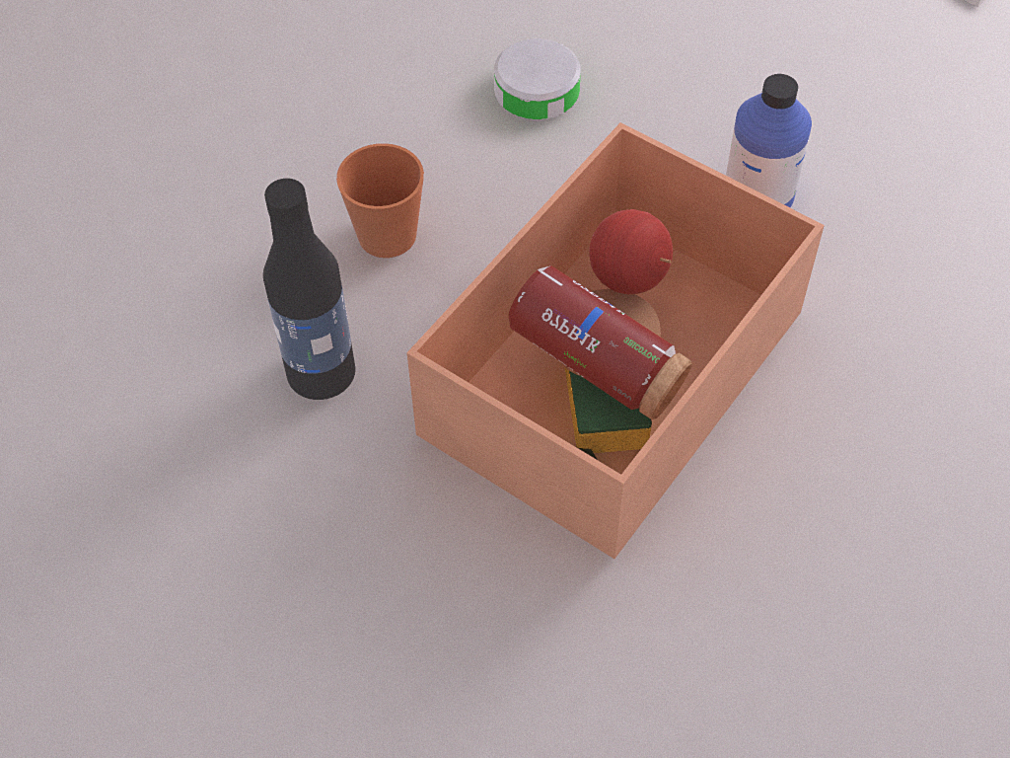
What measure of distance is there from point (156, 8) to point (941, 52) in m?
0.813

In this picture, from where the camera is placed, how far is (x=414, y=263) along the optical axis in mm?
1315

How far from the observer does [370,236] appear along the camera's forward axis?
1289 millimetres

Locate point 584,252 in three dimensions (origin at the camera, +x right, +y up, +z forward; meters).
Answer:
(0.073, 0.116, 1.316)

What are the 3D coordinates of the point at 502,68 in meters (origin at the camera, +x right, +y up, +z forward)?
(-0.002, 0.303, 1.405)

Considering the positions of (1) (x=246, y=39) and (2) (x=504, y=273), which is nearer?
(2) (x=504, y=273)

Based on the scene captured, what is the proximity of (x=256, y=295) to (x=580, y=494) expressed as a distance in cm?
37.9

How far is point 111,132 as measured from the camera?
55.50 inches

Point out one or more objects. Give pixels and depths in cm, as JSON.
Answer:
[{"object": "can", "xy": [537, 79], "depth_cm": 139.6}, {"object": "jar", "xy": [598, 341], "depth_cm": 112.6}]

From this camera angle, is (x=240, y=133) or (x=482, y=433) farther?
(x=240, y=133)

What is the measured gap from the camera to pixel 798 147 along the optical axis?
1269 mm

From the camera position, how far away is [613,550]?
1.133 m

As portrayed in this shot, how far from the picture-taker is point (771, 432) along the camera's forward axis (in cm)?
120.9

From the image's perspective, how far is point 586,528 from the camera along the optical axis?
1.136m

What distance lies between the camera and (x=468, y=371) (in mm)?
1223

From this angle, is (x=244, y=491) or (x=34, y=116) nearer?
(x=244, y=491)

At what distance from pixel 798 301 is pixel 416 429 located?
34.8cm

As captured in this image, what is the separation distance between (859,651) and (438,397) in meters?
0.379
